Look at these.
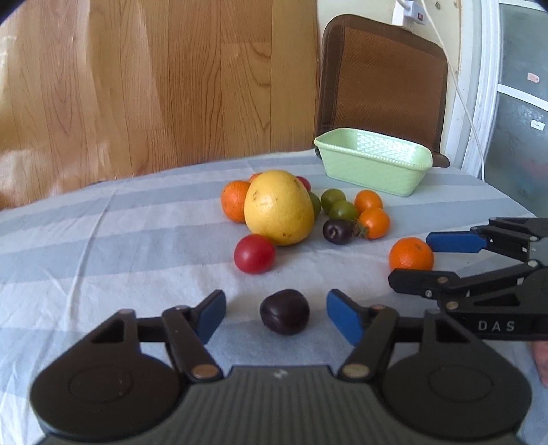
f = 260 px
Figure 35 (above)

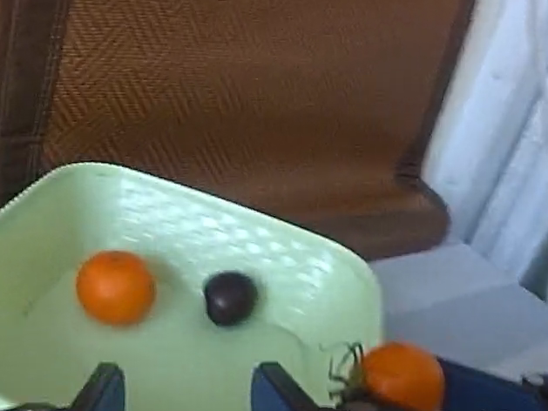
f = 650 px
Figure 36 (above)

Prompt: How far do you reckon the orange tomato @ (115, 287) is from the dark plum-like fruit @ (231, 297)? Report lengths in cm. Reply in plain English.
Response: A straight line from the orange tomato @ (115, 287) to the dark plum-like fruit @ (231, 297) would be 5.8 cm long.

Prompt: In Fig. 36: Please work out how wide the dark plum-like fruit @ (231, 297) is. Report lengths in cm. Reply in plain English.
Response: A gripper closing on the dark plum-like fruit @ (231, 297) needs an opening of about 2.8 cm.

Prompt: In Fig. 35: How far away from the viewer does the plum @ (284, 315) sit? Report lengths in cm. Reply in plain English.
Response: The plum @ (284, 315) appears at a camera distance of 13.7 cm.

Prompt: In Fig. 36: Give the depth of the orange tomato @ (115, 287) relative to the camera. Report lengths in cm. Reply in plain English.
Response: The orange tomato @ (115, 287) has a depth from the camera of 29.5 cm.

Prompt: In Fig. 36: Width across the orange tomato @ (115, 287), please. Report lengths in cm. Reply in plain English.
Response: A grasp on the orange tomato @ (115, 287) requires a jaw opening of about 3.8 cm.

